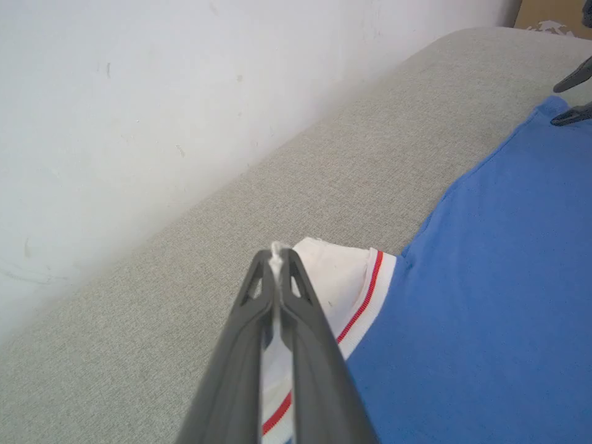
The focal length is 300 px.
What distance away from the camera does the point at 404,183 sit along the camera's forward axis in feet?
0.940

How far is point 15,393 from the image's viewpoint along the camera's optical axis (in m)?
0.230

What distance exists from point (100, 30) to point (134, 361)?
306mm

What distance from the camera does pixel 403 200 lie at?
0.899 feet

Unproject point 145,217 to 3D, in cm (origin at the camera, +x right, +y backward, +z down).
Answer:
(-21.7, -42.9, -0.7)

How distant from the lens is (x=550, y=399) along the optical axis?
0.169 metres

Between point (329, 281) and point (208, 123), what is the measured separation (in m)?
0.299

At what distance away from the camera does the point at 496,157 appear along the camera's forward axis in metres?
0.284

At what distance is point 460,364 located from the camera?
0.612 ft

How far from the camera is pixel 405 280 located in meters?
0.224

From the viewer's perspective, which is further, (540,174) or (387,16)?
(387,16)

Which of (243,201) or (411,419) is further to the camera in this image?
(243,201)

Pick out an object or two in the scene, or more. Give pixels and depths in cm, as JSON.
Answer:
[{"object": "pale wall", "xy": [48, 92], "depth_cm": 27.9}]

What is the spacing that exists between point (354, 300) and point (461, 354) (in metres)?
0.072

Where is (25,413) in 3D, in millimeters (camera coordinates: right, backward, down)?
(-205, -217, 146)

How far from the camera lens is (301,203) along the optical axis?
29.7cm

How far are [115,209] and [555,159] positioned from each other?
0.492 m

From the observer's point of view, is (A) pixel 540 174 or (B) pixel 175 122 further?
(B) pixel 175 122
